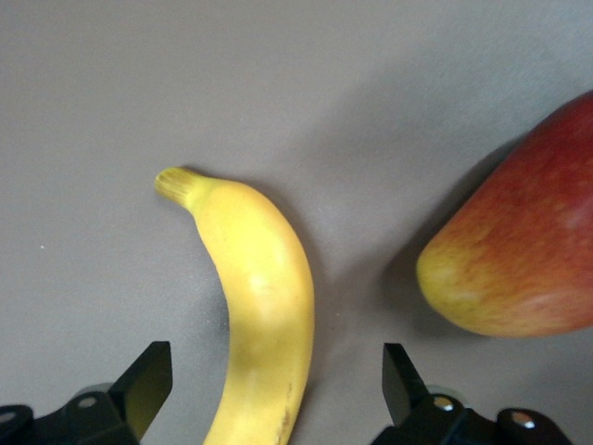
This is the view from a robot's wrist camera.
Left or right of the gripper: the apple? Tell me briefly.
=> Going by the photo, right.
Which way and how far, horizontally and vertically, to line the fingers up with the banana? Tell me briefly.
=> 0.007 meters to the left and 0.054 meters up, roughly.
To line the tool tip up with the apple, do you move up or down in the image? Answer in a sentence.
=> Shift up.
